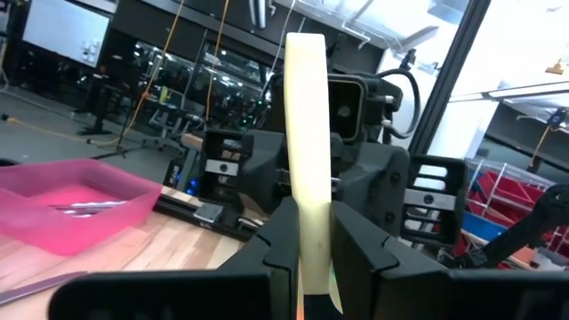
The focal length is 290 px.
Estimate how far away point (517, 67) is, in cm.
305.6
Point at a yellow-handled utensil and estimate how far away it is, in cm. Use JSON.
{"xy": [307, 169], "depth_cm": 10.1}
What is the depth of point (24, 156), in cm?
246.6
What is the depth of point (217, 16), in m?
4.147
